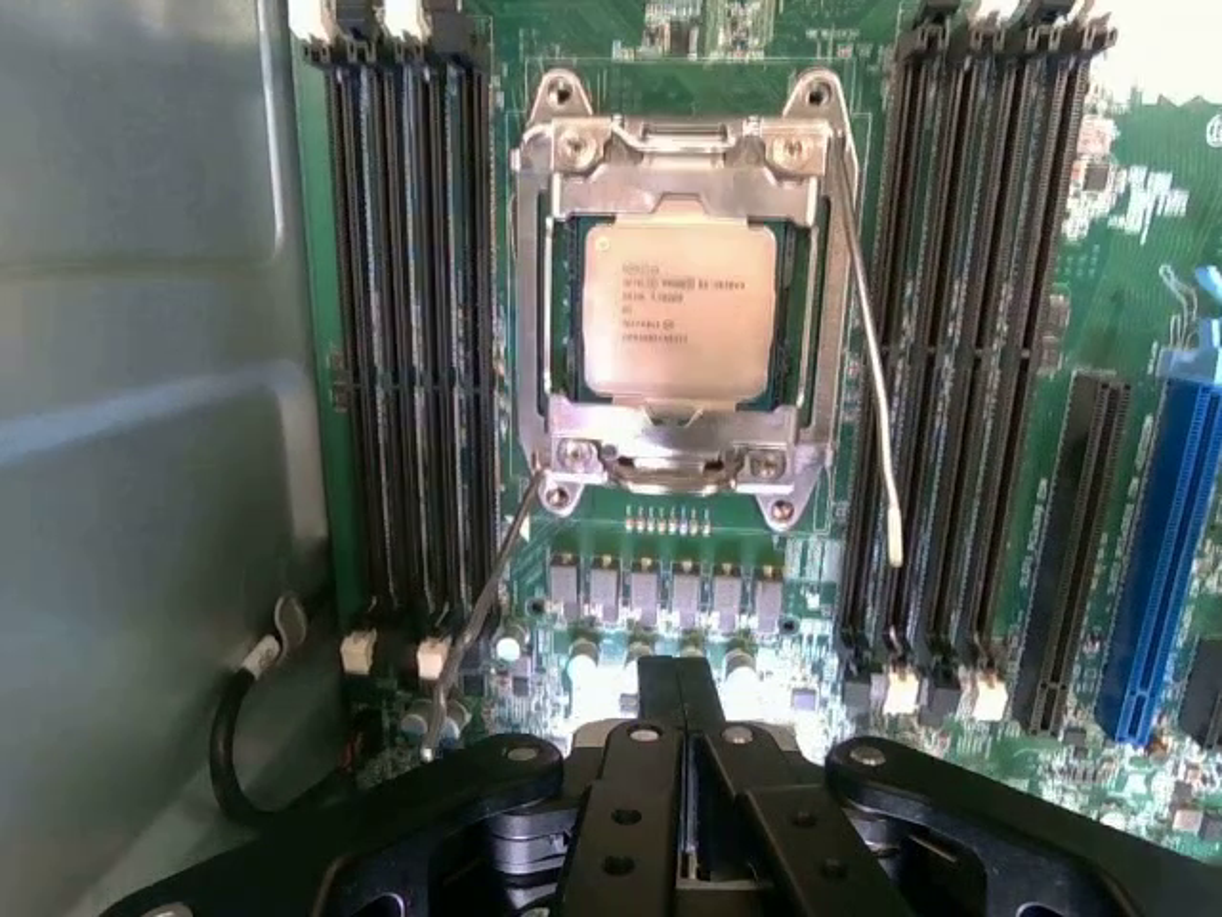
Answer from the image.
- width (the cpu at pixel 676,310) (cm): 4.3
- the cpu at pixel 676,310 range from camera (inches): 6.6
